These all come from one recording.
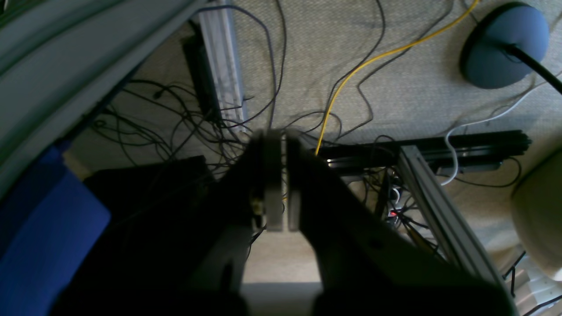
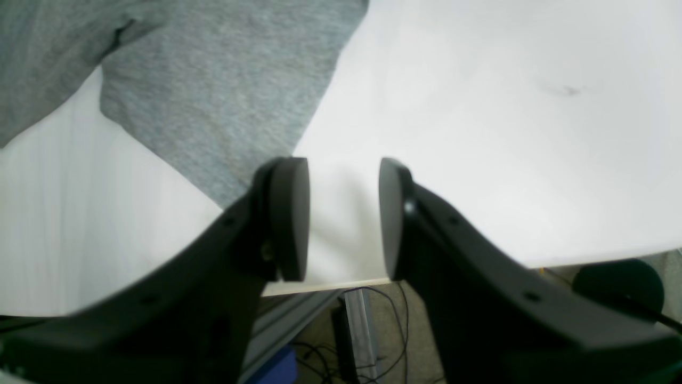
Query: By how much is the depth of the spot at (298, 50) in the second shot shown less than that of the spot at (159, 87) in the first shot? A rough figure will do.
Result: 45 cm
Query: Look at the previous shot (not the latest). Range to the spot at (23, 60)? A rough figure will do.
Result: 12 cm
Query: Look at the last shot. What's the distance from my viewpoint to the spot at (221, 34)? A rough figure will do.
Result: 22 cm
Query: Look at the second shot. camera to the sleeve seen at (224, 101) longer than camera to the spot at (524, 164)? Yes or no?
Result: yes
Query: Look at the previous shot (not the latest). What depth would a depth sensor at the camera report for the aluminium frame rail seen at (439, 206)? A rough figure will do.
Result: 59 cm
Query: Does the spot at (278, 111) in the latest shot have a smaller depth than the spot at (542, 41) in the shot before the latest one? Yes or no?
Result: yes
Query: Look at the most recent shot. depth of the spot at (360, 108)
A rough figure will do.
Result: 20 cm
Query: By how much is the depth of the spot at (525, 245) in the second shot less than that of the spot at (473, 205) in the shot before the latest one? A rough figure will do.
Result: 86 cm
